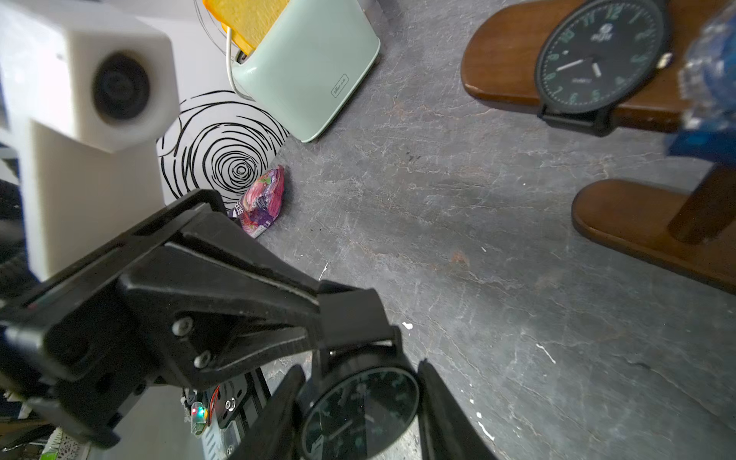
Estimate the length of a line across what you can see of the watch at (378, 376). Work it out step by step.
Physical span ~ 3.4 cm
Endpoints: (312, 374), (418, 378)
Span in pixels = sqrt((418 - 312)**2 + (378 - 374)**2) = 106 px
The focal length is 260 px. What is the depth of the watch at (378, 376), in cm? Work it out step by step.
Depth = focal length * physical span / span in pixels = 260 * 3.4 / 106 = 8.3 cm
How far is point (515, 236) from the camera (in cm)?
23.9
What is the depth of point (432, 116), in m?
0.354
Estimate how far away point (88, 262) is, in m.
0.096
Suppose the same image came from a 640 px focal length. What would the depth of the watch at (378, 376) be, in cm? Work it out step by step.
Depth = focal length * physical span / span in pixels = 640 * 3.4 / 106 = 20.5 cm
